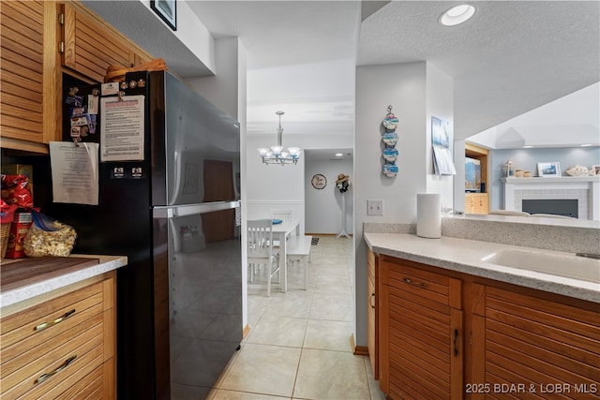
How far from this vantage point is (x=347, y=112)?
3963 mm

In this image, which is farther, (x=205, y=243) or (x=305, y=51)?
(x=305, y=51)

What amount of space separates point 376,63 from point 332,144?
3661mm

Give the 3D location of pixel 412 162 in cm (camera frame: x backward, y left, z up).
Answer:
(-178, -84, 28)

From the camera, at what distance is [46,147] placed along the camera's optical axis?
1078mm

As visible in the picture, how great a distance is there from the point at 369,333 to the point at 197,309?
45.0 inches

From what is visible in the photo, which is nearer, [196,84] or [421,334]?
[421,334]

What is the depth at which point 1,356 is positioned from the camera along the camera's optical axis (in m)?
0.67

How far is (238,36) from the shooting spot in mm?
1919

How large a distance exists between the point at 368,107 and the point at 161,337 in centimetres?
189

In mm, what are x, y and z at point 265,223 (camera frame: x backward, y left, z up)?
(-2770, 399, -274)

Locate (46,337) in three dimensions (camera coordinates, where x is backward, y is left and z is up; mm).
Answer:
(-790, 844, -459)

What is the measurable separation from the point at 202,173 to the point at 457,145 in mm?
4889

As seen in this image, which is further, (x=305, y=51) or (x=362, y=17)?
(x=305, y=51)

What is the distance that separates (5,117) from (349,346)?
2.37 m

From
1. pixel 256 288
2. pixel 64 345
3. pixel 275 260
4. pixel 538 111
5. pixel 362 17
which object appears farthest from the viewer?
pixel 538 111

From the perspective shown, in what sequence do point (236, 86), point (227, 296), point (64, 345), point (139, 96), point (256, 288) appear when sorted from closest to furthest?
point (64, 345) → point (139, 96) → point (227, 296) → point (236, 86) → point (256, 288)

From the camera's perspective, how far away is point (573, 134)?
4.91 m

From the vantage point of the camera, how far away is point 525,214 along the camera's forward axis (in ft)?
5.28

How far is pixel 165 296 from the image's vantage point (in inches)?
42.1

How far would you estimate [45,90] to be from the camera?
1.05 meters

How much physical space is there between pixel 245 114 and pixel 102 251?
1.51 m

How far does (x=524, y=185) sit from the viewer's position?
5.22m
